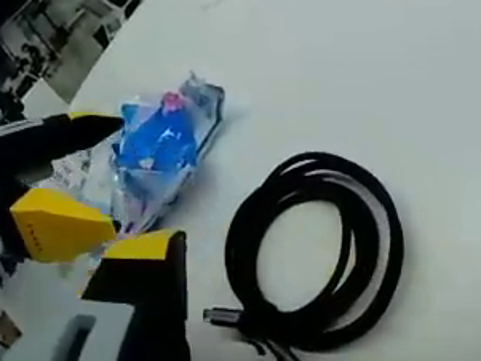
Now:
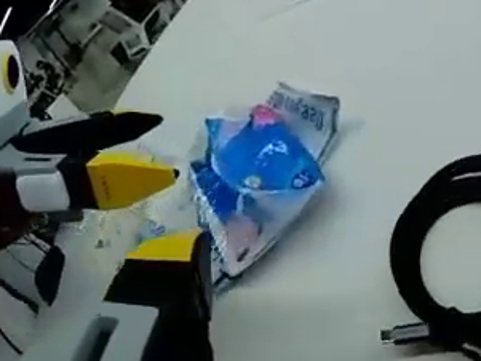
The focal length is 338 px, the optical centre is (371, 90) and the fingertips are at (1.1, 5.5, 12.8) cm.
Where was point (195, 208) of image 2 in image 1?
[112, 188]
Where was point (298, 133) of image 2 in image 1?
[193, 120]
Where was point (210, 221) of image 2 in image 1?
[118, 200]
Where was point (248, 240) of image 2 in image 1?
[133, 214]
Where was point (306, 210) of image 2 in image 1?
[181, 191]
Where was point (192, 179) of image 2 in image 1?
[112, 160]
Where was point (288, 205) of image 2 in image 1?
[163, 184]
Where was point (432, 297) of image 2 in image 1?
[262, 293]
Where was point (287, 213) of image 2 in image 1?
[163, 192]
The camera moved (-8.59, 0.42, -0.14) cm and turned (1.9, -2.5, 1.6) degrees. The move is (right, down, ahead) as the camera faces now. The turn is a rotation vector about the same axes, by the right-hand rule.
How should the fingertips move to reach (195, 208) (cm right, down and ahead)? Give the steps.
Match in image 1: (112, 188)
Lens distortion: too large to triangulate
Estimated depth ≈ 26.7 cm
Right of the camera ≈ -16.2 cm
Down from the camera ≈ 10.9 cm
From the fingertips = (right, down, depth) − fingertips = (-16.2, 10.9, 26.7) − (1.1, 5.5, 12.8) = (-17.3, 5.4, 13.9) cm
Is that point where the fingertips would close? no
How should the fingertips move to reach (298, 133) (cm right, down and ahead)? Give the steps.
Match in image 1: (193, 120)
Lens distortion: too large to triangulate
Estimated depth ≈ 28.5 cm
Right of the camera ≈ -6.3 cm
Down from the camera ≈ 3.7 cm
From the fingertips = (right, down, depth) − fingertips = (-6.3, 3.7, 28.5) − (1.1, 5.5, 12.8) = (-7.4, -1.8, 15.7) cm
Is that point where the fingertips would close? no
